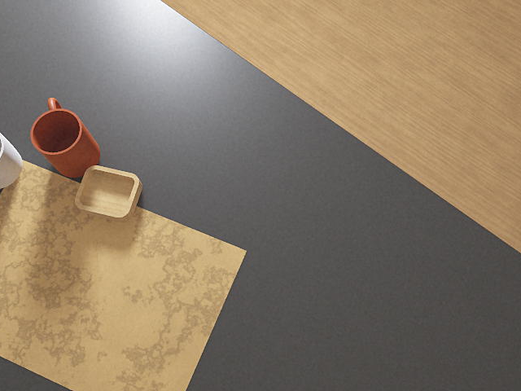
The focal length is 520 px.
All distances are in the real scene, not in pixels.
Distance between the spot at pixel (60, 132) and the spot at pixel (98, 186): 9.5 centimetres
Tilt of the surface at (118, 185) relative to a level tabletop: 0°
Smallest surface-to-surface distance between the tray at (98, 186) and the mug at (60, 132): 0.4 centimetres
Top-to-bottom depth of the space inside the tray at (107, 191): 1.3 centimetres
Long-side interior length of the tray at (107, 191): 6.6 centimetres
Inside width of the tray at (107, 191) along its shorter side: 5.3 centimetres
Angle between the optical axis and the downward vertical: 20°
